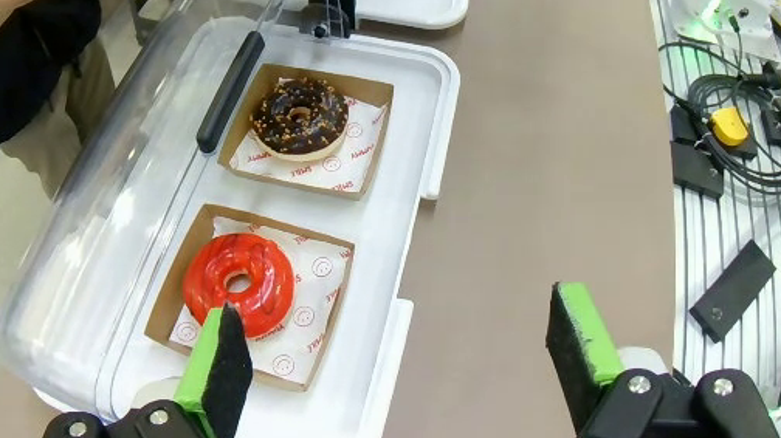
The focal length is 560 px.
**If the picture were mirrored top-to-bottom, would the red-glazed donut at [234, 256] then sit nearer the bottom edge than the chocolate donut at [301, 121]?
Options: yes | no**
no

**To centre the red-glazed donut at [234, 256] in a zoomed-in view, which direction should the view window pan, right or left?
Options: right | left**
left

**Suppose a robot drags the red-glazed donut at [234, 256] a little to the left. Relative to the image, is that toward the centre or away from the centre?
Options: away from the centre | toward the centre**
away from the centre

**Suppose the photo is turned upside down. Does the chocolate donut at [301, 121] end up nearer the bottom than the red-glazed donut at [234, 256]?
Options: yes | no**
yes

